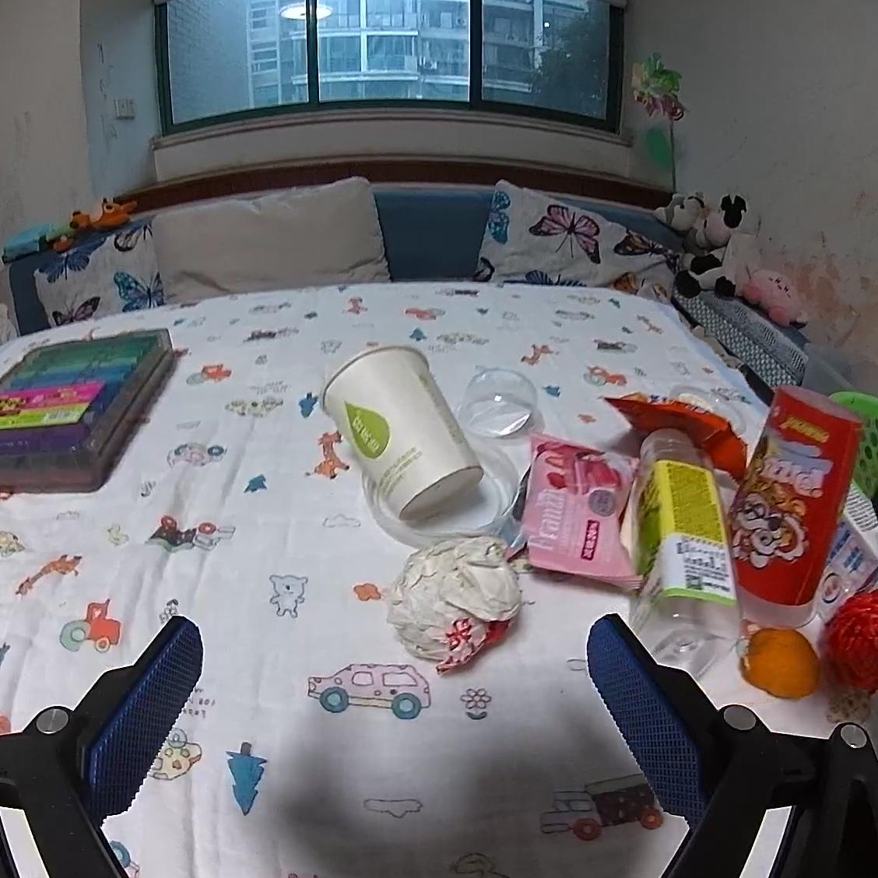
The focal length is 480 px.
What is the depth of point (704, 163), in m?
1.111
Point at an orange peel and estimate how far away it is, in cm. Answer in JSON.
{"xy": [781, 660], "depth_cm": 17.2}
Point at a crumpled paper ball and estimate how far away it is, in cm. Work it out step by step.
Location: (455, 597)
Edges: (392, 627), (517, 578)
Size in the image = sqrt((517 - 392)^2 + (627 - 578)^2) = 134 px
Actual size: about 5.7 cm
Distance from the camera = focal length * actual size / size in the image = 480 * 5.7 / 134 = 20.4 cm
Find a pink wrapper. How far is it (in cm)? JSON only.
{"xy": [579, 517], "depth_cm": 23.8}
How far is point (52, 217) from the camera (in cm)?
110.6
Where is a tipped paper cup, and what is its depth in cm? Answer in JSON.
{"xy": [405, 439], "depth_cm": 24.5}
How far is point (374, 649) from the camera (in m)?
0.219
